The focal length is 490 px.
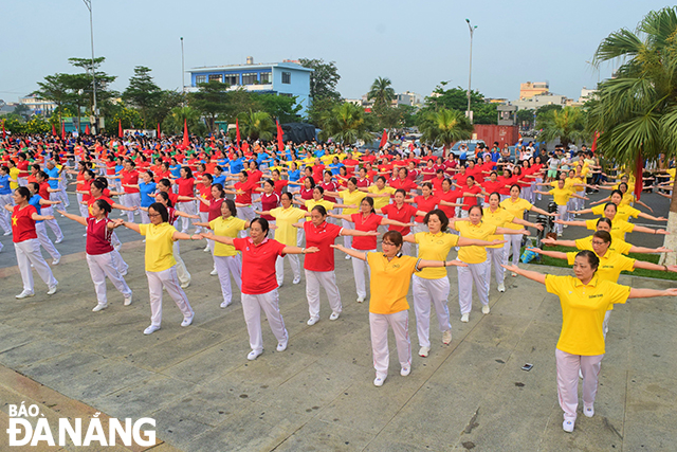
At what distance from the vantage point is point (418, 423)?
199 inches

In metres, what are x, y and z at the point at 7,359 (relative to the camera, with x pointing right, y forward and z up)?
(-4.38, 6.55, -1.77)

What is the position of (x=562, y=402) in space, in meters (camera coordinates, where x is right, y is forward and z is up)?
(2.24, 4.94, -1.77)

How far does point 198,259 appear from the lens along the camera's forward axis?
11.7m

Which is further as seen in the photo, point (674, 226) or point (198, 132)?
point (198, 132)

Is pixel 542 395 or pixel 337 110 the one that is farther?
pixel 337 110

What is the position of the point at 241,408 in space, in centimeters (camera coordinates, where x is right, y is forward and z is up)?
(-105, 536, -197)

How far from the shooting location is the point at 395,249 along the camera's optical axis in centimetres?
544

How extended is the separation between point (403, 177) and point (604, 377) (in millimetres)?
7036

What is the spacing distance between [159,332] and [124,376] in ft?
4.46

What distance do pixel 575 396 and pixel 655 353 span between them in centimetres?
257

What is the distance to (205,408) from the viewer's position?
5372mm

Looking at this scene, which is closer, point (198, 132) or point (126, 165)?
point (126, 165)

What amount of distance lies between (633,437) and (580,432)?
479 millimetres

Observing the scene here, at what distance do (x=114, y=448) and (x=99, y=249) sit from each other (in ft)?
13.3

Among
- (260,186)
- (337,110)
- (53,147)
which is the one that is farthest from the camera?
(337,110)

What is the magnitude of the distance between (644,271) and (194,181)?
10258 mm

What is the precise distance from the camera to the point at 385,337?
5736 millimetres

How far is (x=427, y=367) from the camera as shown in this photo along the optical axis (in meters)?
6.23

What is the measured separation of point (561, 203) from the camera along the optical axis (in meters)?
12.7

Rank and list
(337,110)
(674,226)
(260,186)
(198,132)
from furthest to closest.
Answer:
(198,132) → (337,110) → (260,186) → (674,226)

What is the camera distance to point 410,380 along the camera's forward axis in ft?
19.4

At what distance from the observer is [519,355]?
657 centimetres
